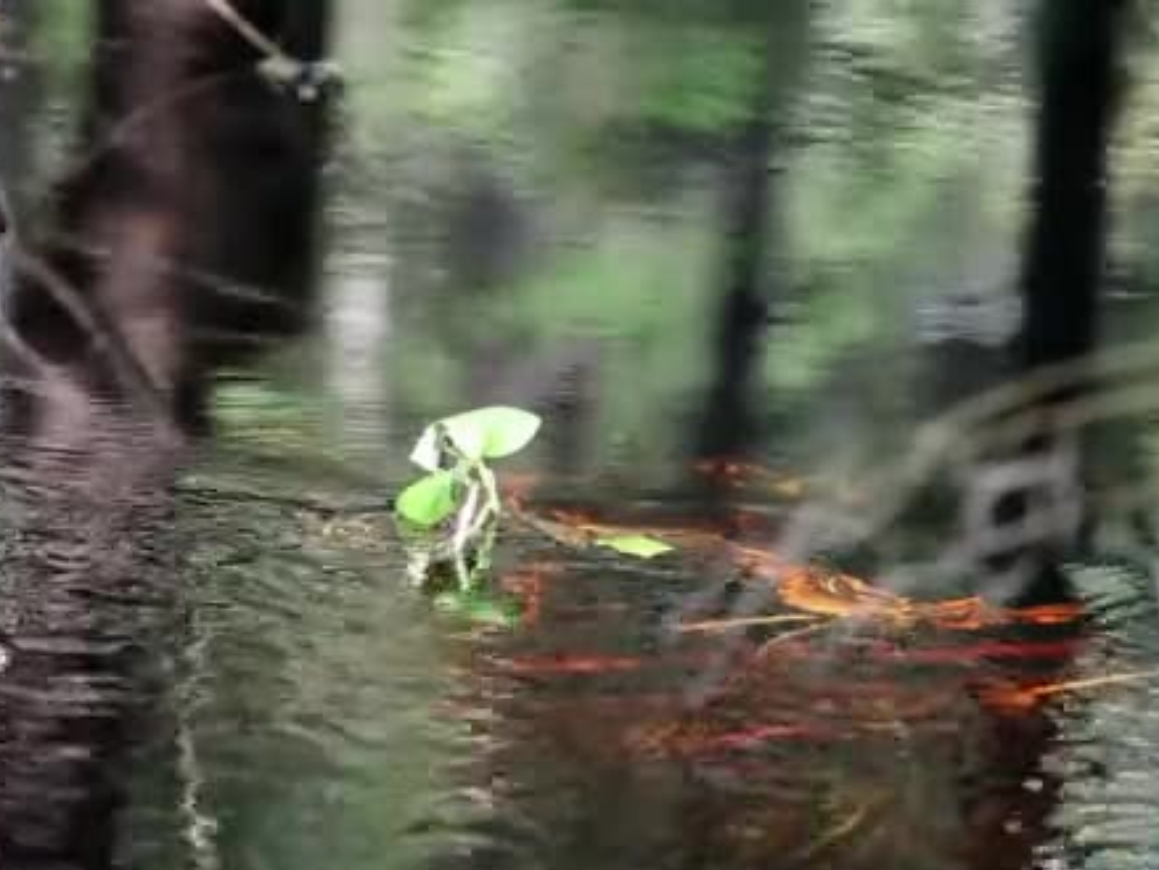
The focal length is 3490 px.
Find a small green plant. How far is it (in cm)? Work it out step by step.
Position in the image: (472, 506)
Edges: (461, 413), (485, 620)
Size in pixels = √((485 - 461)² + (620 - 413)²) = 208 px
Real size ≈ 12.0 cm
Distance from the camera = focal length · real size / size in pixels = 3490 · 12.0 / 208 = 201.3 cm
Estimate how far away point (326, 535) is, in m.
2.034
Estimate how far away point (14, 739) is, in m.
1.657
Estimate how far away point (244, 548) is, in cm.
199.8
